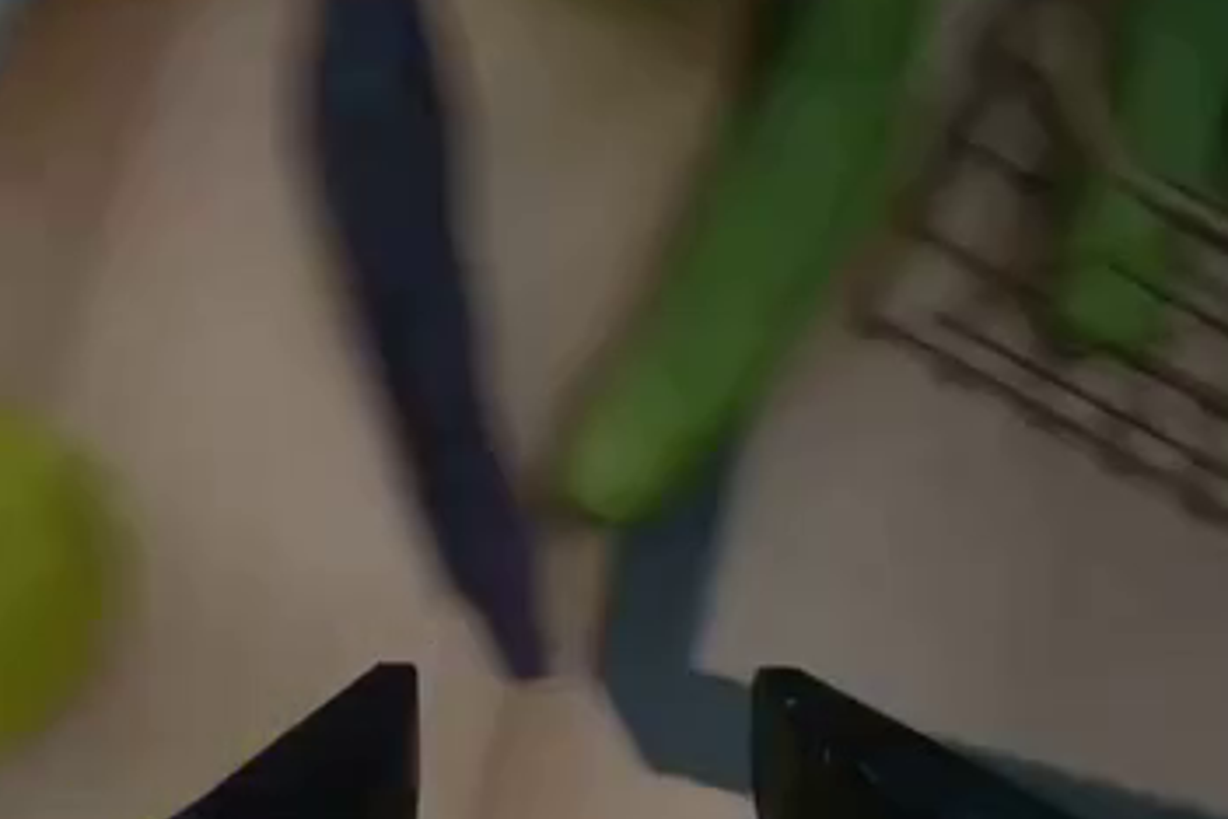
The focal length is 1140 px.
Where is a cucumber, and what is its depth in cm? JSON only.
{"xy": [799, 187], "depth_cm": 25.5}
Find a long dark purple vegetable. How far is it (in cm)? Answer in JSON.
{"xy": [379, 117], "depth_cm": 23.9}
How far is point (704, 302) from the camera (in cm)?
24.7
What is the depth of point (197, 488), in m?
0.253
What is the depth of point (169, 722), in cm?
24.6
